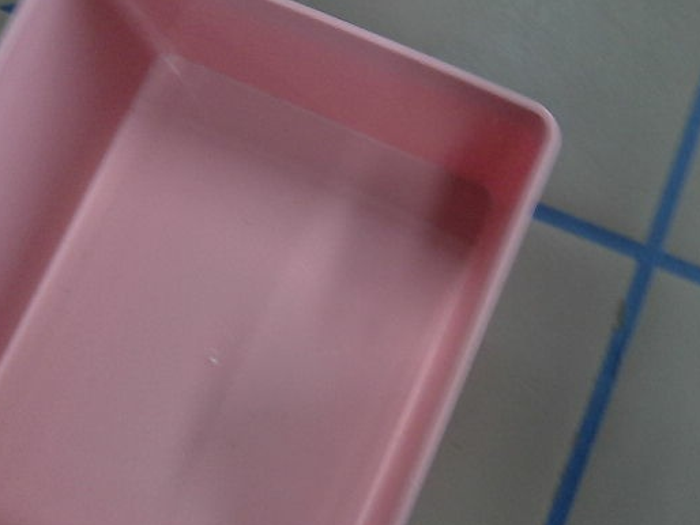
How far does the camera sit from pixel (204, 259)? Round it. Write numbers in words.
Thirty-seven centimetres.

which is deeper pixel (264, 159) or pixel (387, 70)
Pixel (264, 159).

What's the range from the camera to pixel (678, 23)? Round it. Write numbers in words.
Thirty-seven centimetres.

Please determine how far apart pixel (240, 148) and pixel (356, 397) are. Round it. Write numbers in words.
Sixteen centimetres.

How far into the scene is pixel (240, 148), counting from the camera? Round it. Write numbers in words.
Thirty-eight centimetres.

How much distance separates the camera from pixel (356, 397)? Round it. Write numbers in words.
Thirty-five centimetres.

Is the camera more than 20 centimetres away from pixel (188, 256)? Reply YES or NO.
YES.

